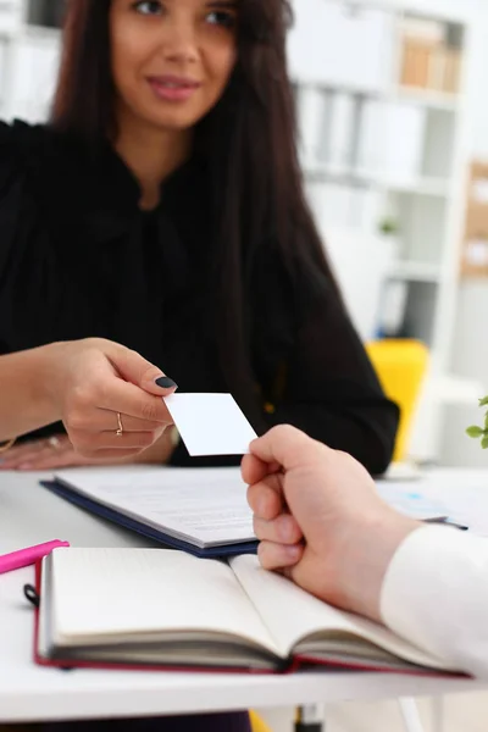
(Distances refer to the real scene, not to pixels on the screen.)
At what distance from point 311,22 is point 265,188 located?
2700mm

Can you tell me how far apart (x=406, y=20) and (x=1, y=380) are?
12.4ft

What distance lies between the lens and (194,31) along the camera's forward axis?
53.6 inches

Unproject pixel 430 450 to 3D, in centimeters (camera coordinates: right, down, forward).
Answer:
(86, 39, 424)

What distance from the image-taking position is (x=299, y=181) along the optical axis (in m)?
1.52

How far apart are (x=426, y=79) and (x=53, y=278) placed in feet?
11.0

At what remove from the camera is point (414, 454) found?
402cm

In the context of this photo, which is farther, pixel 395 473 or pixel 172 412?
pixel 395 473

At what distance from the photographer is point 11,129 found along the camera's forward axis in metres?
1.42

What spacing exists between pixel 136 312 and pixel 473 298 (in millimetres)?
3469

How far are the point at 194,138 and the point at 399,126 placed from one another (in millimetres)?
2885

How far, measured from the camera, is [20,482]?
1025 mm

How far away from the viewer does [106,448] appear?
811 mm

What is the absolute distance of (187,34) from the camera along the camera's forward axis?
1.35 m

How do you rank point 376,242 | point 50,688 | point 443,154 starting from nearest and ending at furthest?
point 50,688, point 376,242, point 443,154

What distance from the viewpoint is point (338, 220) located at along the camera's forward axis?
13.5 ft

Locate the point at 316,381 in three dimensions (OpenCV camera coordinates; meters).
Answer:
(0.11, 0.02, 1.37)

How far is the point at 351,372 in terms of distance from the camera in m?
1.36

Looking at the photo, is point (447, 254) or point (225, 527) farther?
point (447, 254)

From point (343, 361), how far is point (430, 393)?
2.35 m

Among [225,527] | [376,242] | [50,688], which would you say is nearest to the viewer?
[50,688]

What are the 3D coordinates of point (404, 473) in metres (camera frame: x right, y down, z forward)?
(0.22, 0.15, 1.27)

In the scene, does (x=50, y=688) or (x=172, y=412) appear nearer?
(x=50, y=688)
